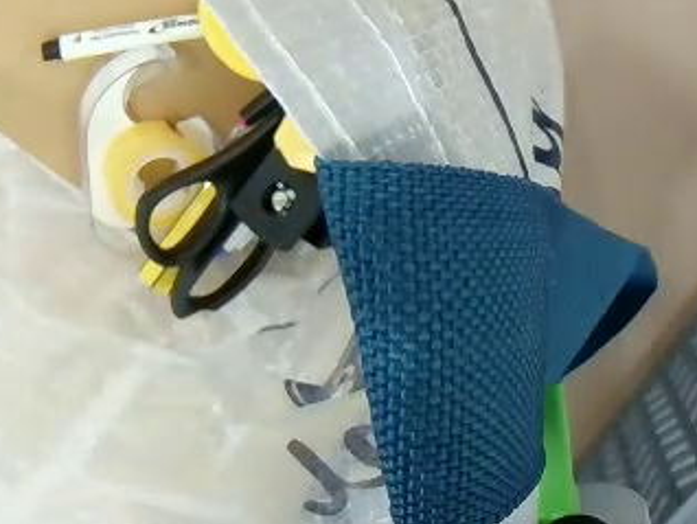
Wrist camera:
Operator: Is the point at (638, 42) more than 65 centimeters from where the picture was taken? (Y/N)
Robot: N
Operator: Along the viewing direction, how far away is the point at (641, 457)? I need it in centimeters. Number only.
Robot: 31.2
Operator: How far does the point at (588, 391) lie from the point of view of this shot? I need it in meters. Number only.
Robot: 0.377
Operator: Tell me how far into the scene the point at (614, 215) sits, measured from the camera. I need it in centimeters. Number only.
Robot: 35.9
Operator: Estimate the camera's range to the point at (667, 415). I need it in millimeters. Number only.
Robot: 316
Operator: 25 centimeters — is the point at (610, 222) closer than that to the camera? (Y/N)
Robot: N
